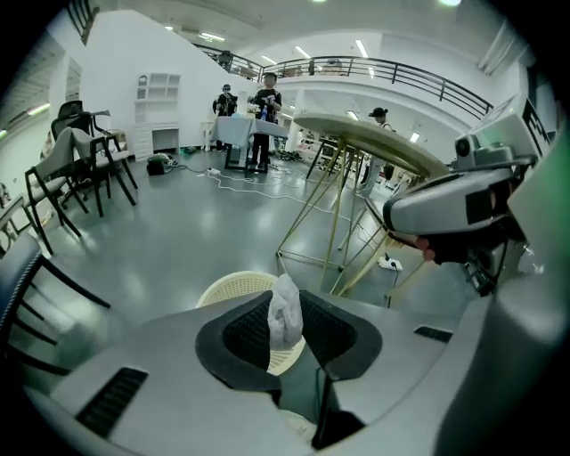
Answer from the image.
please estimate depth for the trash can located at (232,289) The trash can located at (232,289) sits about 388 mm away.
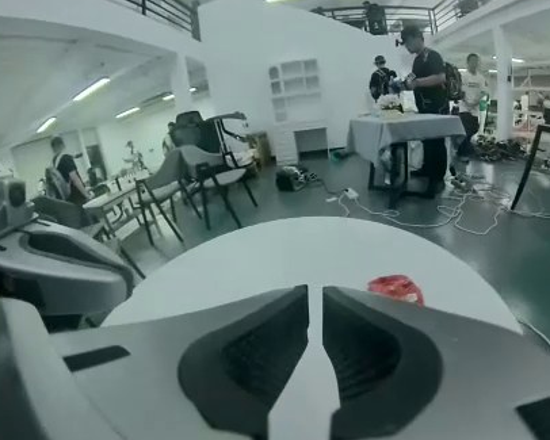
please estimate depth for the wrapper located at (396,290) The wrapper located at (396,290) sits about 210 mm away.
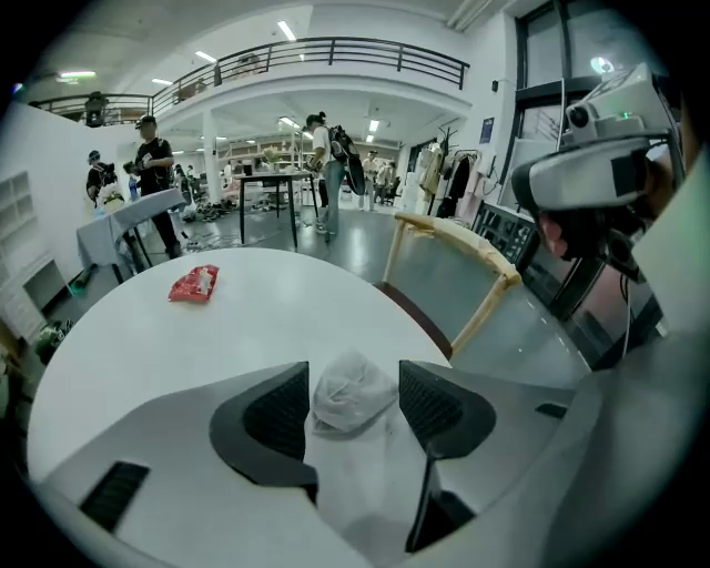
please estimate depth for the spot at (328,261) The spot at (328,261) sits about 1715 mm away.
